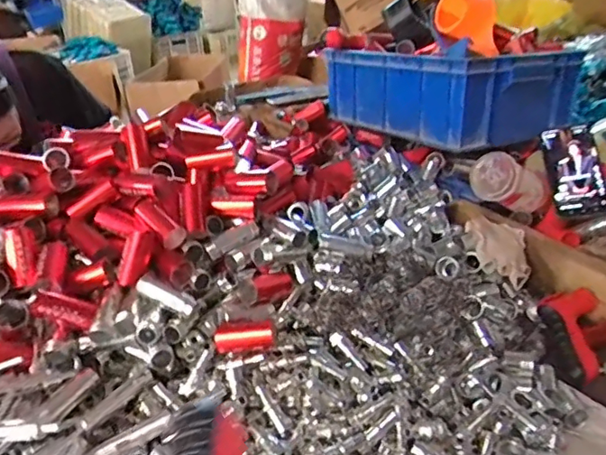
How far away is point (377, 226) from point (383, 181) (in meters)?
0.12

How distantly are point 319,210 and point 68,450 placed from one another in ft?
1.38

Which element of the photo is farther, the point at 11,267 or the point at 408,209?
the point at 408,209

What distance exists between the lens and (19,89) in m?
1.29

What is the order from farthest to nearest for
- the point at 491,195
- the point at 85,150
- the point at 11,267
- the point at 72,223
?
1. the point at 491,195
2. the point at 85,150
3. the point at 72,223
4. the point at 11,267

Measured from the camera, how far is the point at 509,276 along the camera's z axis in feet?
2.52

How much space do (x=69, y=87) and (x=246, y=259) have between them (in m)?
0.94

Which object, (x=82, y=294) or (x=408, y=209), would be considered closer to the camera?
(x=82, y=294)

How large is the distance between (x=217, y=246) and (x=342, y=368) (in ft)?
0.69

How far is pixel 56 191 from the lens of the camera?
2.139 ft

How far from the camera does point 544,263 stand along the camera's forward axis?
79.0cm

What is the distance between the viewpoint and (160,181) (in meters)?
0.68

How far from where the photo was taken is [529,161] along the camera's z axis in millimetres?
889

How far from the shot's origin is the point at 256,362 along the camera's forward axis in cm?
58.0

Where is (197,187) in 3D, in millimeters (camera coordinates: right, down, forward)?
(-127, -48, 660)

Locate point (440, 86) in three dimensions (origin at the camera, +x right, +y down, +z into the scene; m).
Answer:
(0.213, -0.218, 0.848)

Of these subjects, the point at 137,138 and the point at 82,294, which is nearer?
the point at 82,294

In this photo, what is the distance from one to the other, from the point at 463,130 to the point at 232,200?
396 millimetres

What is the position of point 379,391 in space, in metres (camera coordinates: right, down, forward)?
(0.079, 0.171, 0.572)

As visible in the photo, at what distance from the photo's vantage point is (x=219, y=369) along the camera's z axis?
58.3 centimetres

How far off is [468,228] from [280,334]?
13.29 inches

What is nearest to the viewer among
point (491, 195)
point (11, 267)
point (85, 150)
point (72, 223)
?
point (11, 267)

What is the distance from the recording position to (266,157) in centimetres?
77.0
